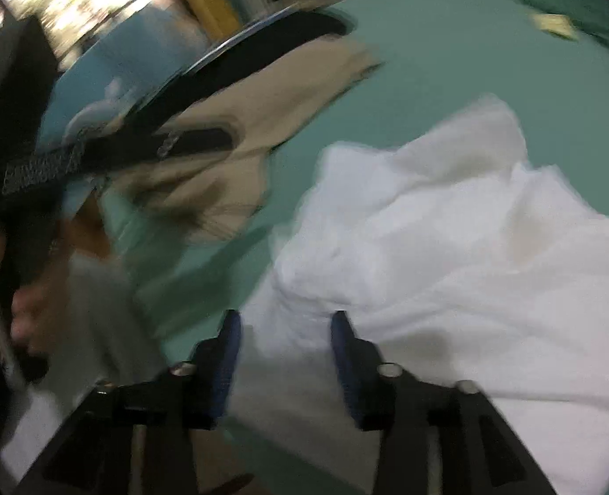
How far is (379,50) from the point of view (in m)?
0.284

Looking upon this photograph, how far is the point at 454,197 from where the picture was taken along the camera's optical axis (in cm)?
14.3

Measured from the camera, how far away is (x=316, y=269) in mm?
151

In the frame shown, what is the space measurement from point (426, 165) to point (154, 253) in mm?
231

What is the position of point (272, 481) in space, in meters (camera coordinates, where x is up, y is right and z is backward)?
(-0.127, -0.015, -0.105)

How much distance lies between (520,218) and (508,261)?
0.032 meters

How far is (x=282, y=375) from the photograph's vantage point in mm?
136

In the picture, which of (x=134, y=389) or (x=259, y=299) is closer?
(x=134, y=389)

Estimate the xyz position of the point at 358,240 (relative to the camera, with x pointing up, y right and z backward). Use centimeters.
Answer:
(0.4, 3.1, -15.0)

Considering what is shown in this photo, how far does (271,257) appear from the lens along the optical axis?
0.574 ft

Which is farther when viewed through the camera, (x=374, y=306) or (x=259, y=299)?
(x=259, y=299)

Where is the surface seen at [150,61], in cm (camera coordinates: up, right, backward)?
(62.6, -49.9, -63.4)

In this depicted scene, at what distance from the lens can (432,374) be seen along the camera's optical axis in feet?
0.359

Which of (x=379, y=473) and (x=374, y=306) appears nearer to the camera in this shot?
(x=379, y=473)

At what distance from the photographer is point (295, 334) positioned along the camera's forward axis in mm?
146

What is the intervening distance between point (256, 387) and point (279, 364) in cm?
1.9

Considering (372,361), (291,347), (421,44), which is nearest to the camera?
(372,361)

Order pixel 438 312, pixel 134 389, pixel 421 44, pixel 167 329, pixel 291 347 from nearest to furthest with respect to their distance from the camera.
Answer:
pixel 134 389
pixel 438 312
pixel 291 347
pixel 167 329
pixel 421 44

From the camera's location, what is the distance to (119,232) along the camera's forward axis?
0.256m

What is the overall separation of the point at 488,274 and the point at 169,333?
210 mm

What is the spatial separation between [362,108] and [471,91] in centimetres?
12.2

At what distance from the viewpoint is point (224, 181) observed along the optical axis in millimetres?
217

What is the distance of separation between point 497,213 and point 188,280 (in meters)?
0.216
